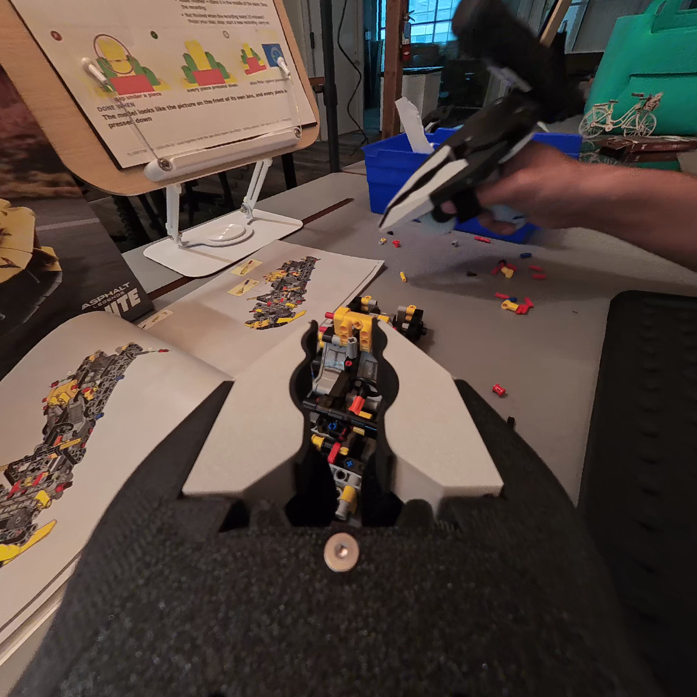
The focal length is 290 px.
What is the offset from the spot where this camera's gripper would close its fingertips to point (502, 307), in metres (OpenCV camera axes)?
(0.169, -0.031, 0.168)

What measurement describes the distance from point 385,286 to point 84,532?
1.101 ft

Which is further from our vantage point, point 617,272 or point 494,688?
point 617,272

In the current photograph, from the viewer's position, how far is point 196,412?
0.268 feet

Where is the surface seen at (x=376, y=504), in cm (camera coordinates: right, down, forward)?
(1.7, 9.4, 17.6)

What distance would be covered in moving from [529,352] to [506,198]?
145 millimetres

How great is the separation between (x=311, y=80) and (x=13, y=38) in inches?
74.19

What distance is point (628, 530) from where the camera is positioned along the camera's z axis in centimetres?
15.3

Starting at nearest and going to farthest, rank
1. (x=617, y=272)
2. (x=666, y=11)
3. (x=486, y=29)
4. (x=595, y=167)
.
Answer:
(x=486, y=29)
(x=595, y=167)
(x=617, y=272)
(x=666, y=11)

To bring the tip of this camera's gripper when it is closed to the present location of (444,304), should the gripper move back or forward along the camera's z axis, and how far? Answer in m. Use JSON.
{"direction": "forward", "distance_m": 0.180}

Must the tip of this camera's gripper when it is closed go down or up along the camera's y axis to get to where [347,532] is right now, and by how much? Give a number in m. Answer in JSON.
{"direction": "down", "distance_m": 0.047}

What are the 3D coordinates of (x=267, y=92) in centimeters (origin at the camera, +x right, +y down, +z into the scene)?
(-10.7, -33.5, 38.2)

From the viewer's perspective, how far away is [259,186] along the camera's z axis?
479 millimetres

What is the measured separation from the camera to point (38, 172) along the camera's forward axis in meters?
0.239

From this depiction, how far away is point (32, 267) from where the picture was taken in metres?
0.252

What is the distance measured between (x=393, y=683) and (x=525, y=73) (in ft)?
1.131

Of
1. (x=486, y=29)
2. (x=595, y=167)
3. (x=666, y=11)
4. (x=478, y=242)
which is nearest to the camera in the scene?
(x=486, y=29)

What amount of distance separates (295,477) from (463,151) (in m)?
0.341

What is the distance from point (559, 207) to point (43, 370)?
0.479 meters

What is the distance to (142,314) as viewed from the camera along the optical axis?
34.1 centimetres

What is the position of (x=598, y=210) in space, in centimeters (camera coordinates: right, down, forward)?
(23.2, -12.9, 27.2)

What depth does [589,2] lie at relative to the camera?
4642 millimetres

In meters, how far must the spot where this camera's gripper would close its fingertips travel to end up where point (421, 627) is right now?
0.124

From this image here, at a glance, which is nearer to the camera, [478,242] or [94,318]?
[94,318]

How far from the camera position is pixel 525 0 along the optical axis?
15.895ft

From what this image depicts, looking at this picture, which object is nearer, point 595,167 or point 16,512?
point 16,512

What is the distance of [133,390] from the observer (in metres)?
0.220
